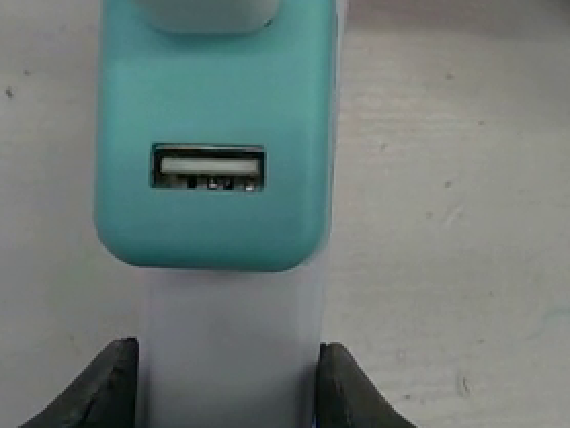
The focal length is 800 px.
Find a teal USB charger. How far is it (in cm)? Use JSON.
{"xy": [214, 123], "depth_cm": 10.3}
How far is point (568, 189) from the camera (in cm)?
23.4
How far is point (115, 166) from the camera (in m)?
0.104
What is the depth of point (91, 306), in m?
0.201
